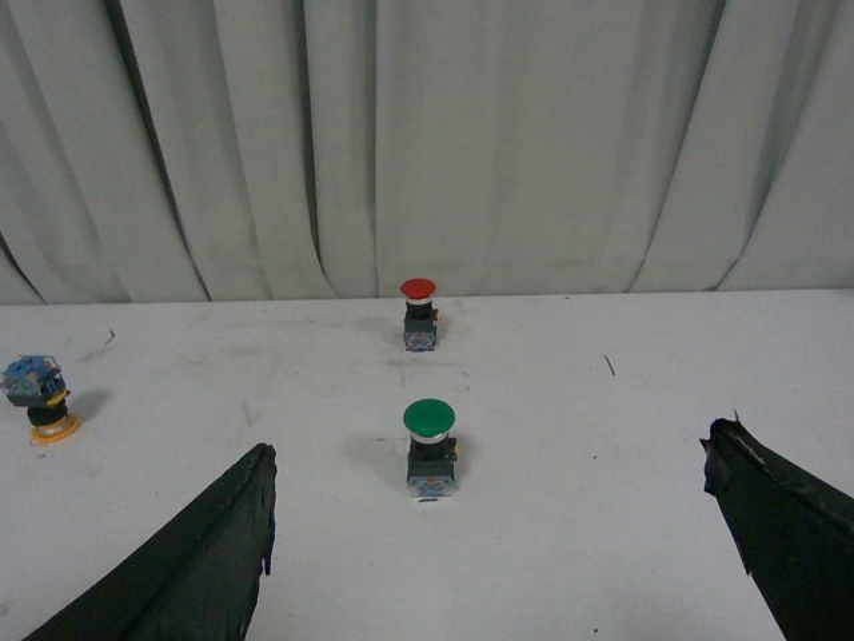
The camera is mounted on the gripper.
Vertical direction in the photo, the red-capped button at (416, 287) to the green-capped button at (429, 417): down.
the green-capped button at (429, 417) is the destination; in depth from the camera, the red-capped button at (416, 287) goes closer
